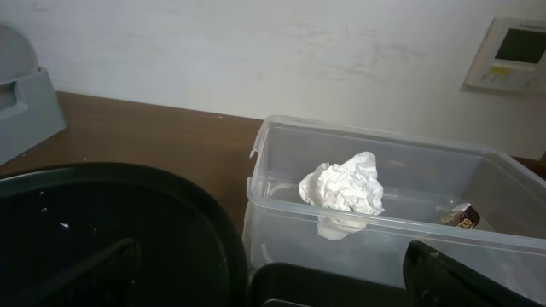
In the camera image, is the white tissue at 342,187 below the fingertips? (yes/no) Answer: No
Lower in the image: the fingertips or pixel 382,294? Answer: Pixel 382,294
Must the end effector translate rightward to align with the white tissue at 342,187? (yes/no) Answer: Yes
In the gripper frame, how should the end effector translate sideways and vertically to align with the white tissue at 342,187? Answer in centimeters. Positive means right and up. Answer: (8.2, -9.9)
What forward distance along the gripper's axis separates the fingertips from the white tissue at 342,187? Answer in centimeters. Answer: 20.6
